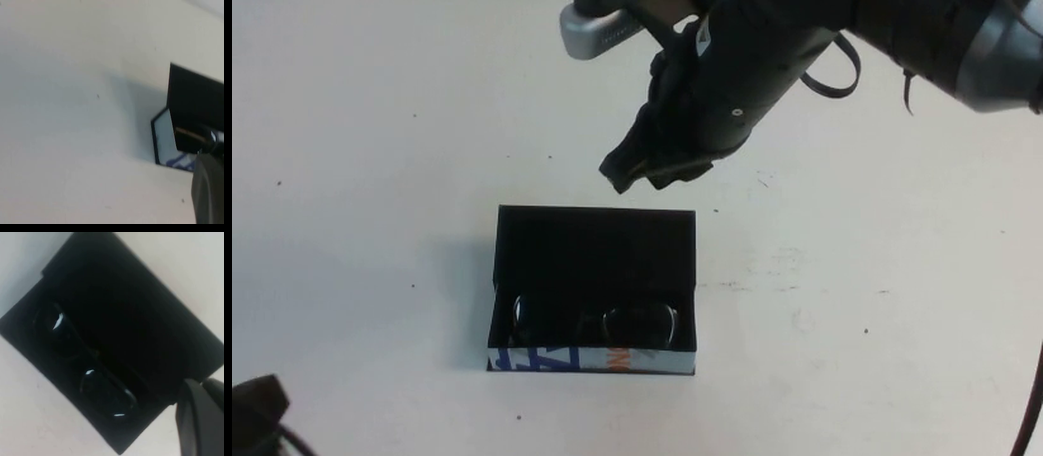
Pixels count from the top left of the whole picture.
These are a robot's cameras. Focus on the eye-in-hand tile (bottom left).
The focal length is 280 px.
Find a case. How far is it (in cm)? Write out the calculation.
Pixel: (141, 311)
Opposite edges: (58, 388), (163, 285)
Size in pixels = √((163 - 58)² + (388 - 285)²) = 147 px
True size ≈ 13.1 cm
Distance from the camera = focal length × true size / size in pixels = 280 × 13.1 / 147 = 25.0 cm
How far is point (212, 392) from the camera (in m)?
0.102
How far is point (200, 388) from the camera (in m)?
0.105
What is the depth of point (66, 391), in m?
0.260
